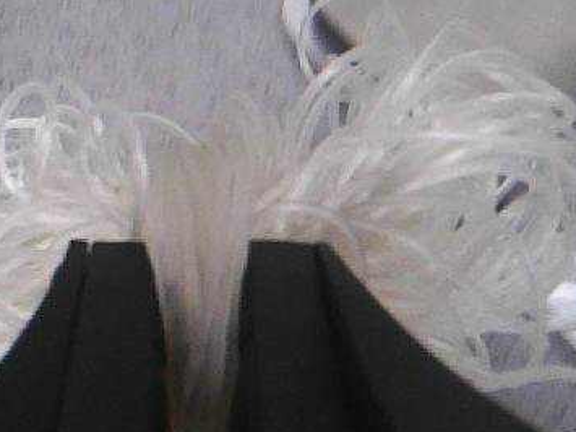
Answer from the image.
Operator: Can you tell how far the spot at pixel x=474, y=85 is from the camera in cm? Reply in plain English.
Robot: Maybe 18.9 centimeters.
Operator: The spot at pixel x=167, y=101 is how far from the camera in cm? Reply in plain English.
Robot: Maybe 30.8 centimeters.
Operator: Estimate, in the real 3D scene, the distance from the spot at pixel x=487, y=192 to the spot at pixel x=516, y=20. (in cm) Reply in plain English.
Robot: 12.5 centimeters
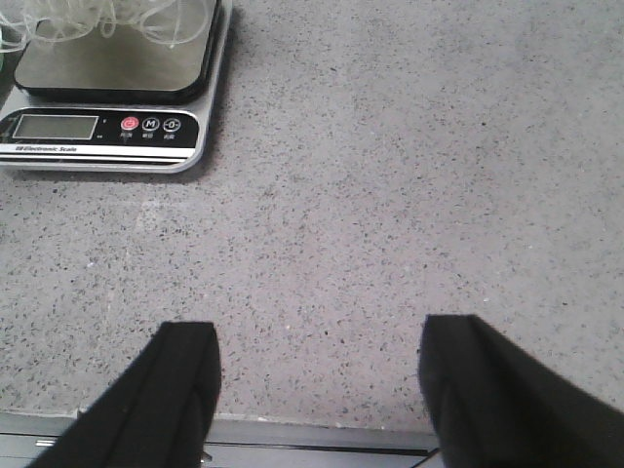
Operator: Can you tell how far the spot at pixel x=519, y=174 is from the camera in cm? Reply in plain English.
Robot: Maybe 33.3 centimeters.
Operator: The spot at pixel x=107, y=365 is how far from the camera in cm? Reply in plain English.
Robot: Maybe 26.4 centimeters.
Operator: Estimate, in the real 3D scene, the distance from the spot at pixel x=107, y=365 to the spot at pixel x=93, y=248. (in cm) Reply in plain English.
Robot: 7.8 centimeters
